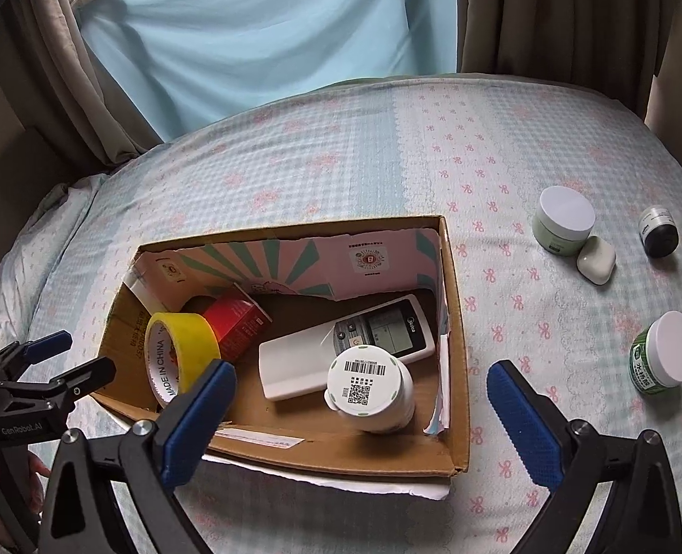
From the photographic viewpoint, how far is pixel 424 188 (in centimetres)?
34.6

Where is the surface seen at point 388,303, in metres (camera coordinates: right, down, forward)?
(0.041, 0.023, 0.258)

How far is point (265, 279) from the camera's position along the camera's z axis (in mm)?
289

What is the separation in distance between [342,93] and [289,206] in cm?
33.8

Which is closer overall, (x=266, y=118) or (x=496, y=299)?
(x=496, y=299)

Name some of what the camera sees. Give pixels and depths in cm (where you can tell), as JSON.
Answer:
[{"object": "white pill bottle", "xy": [369, 394]}, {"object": "green labelled jar", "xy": [663, 355]}, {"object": "yellow tape roll", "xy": [174, 350]}, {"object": "white remote", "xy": [340, 350]}, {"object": "white case", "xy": [596, 260], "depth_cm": 22.4}, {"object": "red carton", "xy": [237, 325], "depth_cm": 27.4}]

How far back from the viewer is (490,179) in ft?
1.077

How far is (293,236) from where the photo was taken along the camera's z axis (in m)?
0.238

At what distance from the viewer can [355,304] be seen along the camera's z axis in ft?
0.940

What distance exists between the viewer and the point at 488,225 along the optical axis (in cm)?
29.4

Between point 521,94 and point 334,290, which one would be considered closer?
point 334,290

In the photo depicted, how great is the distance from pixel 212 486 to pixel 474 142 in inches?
21.14

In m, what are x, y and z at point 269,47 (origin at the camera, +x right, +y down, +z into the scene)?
(-0.201, -0.608, 0.604)

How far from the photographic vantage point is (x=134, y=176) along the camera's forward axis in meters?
0.674

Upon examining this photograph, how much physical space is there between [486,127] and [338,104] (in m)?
0.295

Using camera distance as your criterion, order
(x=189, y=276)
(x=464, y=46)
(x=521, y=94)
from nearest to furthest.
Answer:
(x=189, y=276), (x=521, y=94), (x=464, y=46)

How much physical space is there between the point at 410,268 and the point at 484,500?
0.207 metres

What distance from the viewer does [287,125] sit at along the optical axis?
0.528 metres
